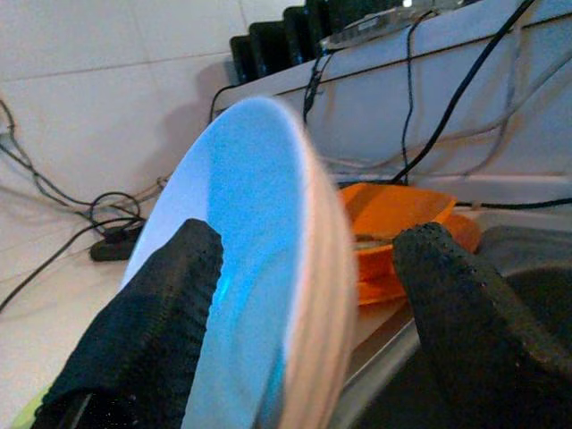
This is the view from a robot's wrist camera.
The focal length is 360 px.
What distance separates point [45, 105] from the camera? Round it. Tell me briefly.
It's 0.66 meters away.
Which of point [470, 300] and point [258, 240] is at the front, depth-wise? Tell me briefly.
Point [470, 300] sits closer.
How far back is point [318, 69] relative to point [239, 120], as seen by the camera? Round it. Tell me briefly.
The gap is 0.39 meters.
